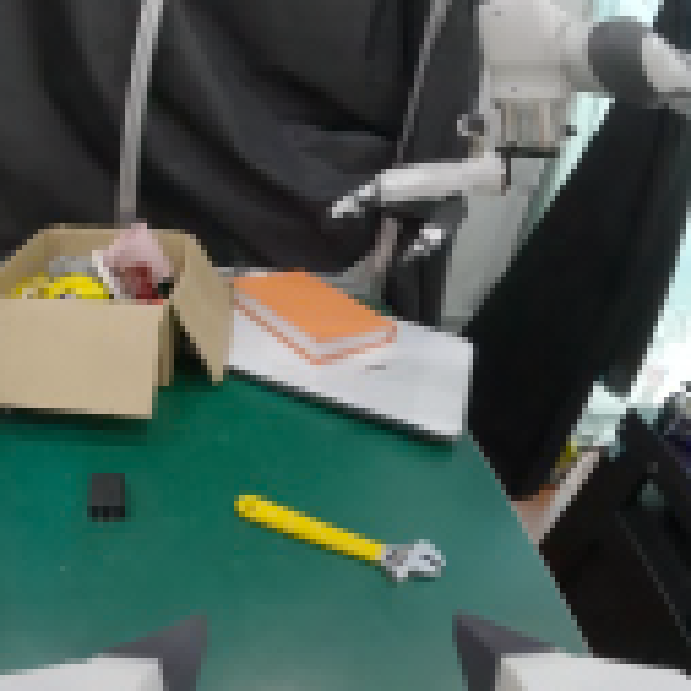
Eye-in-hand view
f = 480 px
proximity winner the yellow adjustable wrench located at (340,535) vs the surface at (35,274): the yellow adjustable wrench located at (340,535)
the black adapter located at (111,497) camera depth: 0.370m
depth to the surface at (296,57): 0.752m
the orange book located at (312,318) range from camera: 0.696m
